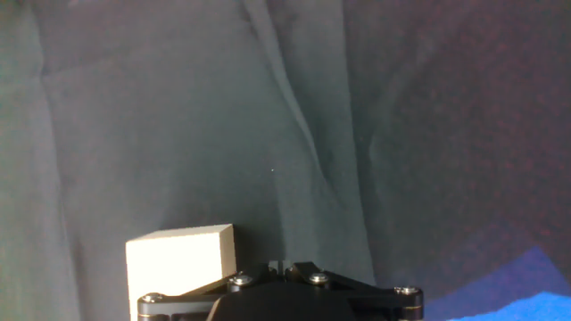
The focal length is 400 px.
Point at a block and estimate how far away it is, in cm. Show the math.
Position in the image: (181, 258)
Endpoints: (128, 277), (234, 267)
Span in pixels = sqrt((234 - 128)^2 + (277 - 267)^2) = 106 px
True span: about 7.1 cm
Distance = focal length * true span / span in pixels = 400 * 7.1 / 106 = 26.8 cm
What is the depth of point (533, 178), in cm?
31.3
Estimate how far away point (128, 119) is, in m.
0.320
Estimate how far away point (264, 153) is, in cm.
31.7
